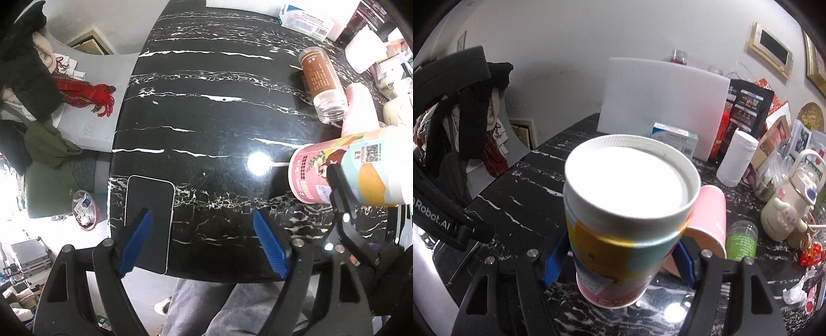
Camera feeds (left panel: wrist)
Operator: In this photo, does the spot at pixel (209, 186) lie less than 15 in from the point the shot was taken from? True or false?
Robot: true
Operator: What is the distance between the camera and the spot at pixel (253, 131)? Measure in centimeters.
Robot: Estimated at 20.9 cm.
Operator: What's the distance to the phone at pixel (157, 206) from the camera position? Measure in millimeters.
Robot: It's 203 mm away.
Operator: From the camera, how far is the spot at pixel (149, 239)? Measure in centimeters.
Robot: Maybe 20.1 cm.
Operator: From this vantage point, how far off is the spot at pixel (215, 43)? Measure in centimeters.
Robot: I'd estimate 22.6 cm.
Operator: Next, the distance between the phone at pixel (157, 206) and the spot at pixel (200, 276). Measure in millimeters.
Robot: ~126 mm
